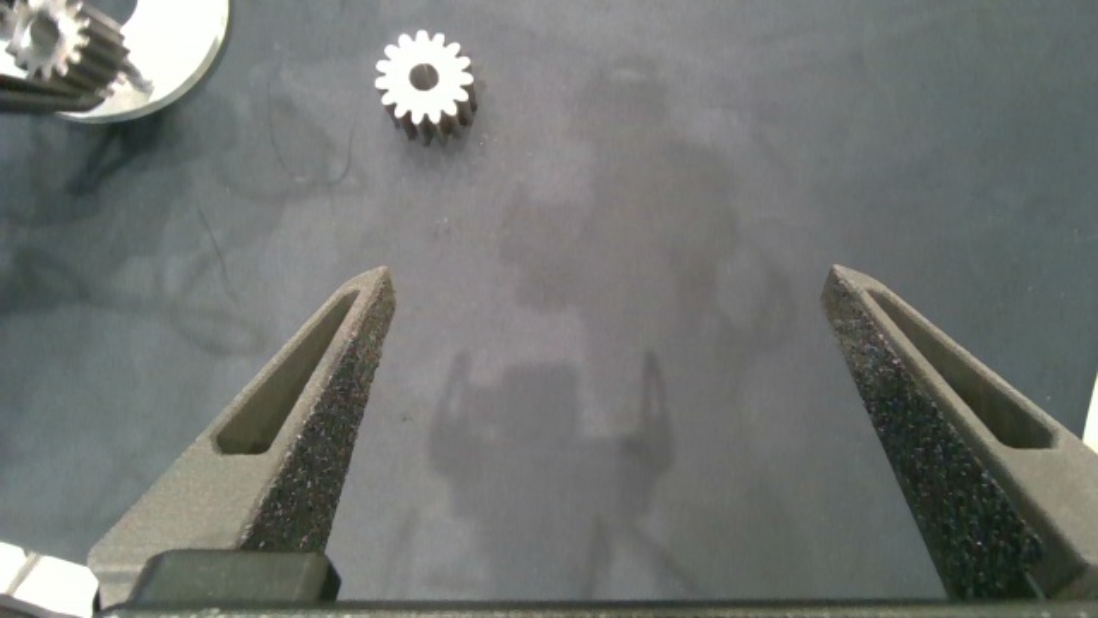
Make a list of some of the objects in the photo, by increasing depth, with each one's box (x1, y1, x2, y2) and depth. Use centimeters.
metal gear: [7, 0, 129, 94]; 24.6 cm
metal gear: [376, 29, 477, 146]; 29.9 cm

